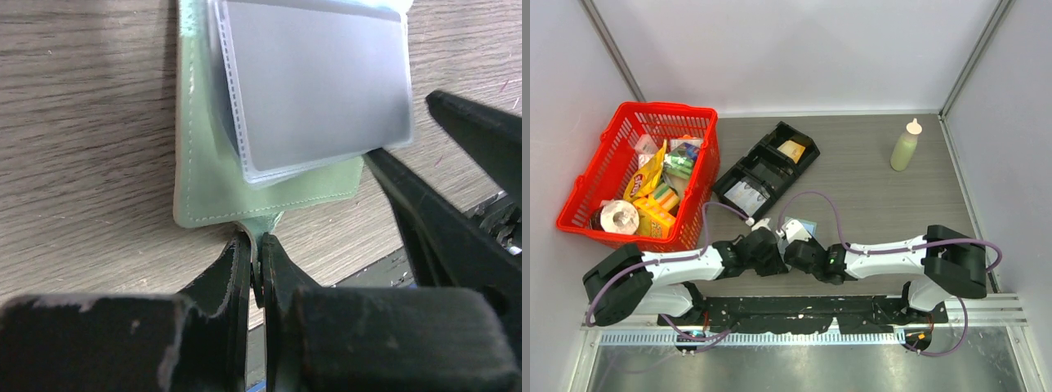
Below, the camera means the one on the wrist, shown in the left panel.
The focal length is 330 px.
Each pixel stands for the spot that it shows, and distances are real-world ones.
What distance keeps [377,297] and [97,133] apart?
0.096 meters

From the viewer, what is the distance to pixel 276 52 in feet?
0.335

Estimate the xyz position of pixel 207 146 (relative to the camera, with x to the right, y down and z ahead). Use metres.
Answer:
(-0.018, -0.017, 0.111)

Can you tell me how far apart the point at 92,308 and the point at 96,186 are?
0.085 meters

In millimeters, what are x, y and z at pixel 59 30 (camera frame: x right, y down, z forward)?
(-53, -43, 85)

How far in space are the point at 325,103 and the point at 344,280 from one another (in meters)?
0.150

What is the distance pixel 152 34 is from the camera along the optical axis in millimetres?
97

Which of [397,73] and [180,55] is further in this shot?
[397,73]

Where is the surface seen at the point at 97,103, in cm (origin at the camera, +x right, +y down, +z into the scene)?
(-4.9, -2.7, 9.7)

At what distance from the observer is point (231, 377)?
69 mm

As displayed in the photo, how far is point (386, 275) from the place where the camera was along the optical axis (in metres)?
0.261

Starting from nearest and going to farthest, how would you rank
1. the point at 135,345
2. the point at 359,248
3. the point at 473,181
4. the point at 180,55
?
the point at 135,345 → the point at 180,55 → the point at 359,248 → the point at 473,181

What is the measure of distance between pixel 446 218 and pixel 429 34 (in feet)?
0.350

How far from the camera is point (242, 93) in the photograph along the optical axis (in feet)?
0.316

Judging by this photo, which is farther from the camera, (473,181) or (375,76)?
(473,181)

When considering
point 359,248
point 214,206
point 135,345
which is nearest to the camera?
point 135,345

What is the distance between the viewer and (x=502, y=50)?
0.207 m

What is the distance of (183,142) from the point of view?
0.351 ft

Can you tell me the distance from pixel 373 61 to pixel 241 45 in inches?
2.39

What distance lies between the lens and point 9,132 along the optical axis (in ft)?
0.289

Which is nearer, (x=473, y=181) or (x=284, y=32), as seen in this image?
(x=284, y=32)

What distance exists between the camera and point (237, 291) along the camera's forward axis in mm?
78

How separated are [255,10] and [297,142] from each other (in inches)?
1.66
